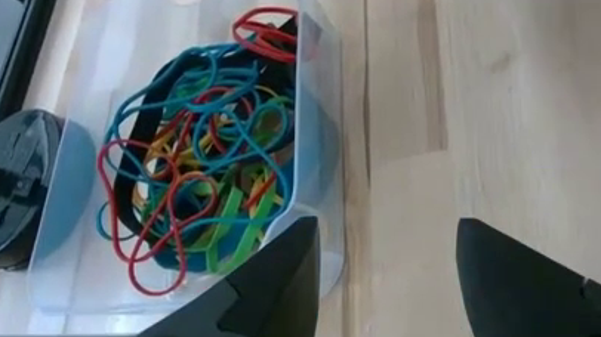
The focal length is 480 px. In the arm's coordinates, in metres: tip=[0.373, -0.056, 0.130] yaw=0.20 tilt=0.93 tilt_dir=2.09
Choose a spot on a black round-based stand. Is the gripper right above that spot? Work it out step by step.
Black round-based stand: pixel (2, 178)
Spot straight below the gripper: (482, 327)
Offset right in the image ≈ -0.337 m
Offset up in the image ≈ 0.128 m
Image right, in the arm's axes = (cos(yaw), sin(yaw)) = (cos(0.20), sin(0.20)) = (0.980, 0.199)
Image up, in the arm's axes = (-sin(yaw), cos(yaw)) = (-0.199, 0.980)
Move = offset right × image right + offset up × image up = -0.337 × (0.980, 0.199) + 0.128 × (-0.199, 0.980) = (-0.356, 0.058) m
Target = tip + move = (0.373, -0.056) + (-0.356, 0.058) = (0.017, 0.002) m
Length of the move = √((-0.356)² + 0.058²) = 0.361 m
Lined up (within 0.02 m)? 0.361 ≥ 0.02, so no
